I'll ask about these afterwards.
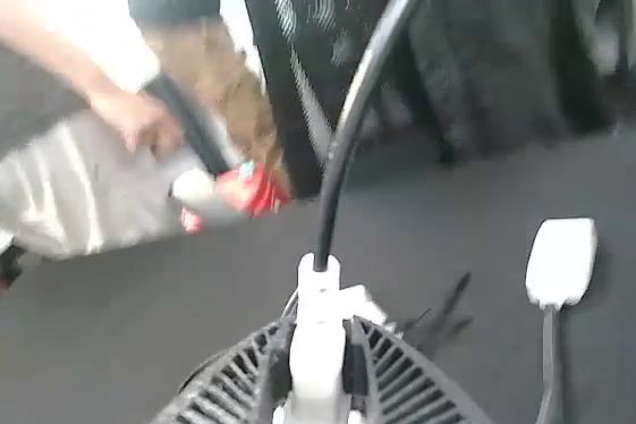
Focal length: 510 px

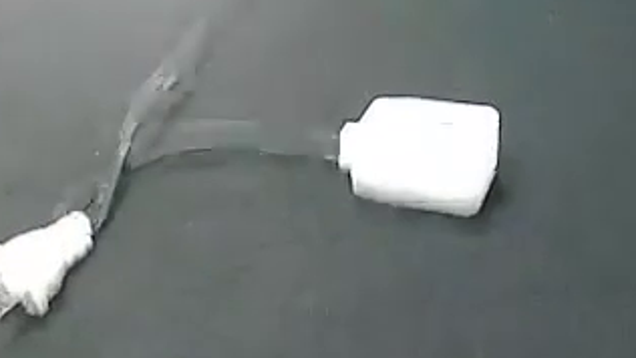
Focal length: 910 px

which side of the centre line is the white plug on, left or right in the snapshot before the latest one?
right
